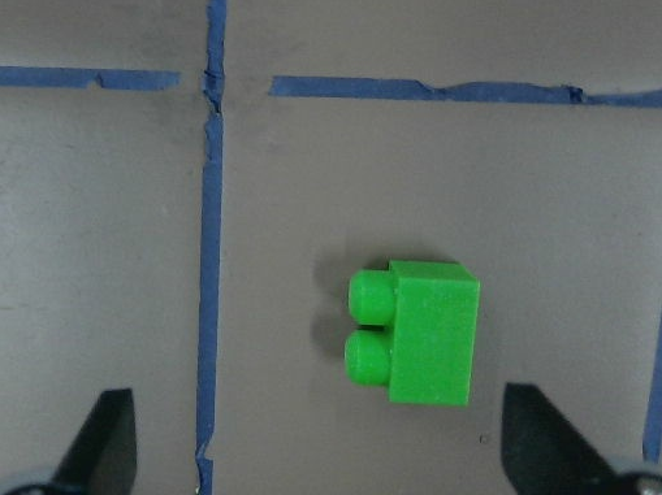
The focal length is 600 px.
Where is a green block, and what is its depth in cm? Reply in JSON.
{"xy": [416, 307], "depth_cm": 28.1}
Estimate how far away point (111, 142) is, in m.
0.309
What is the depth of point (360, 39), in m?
0.296
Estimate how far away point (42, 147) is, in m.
0.311
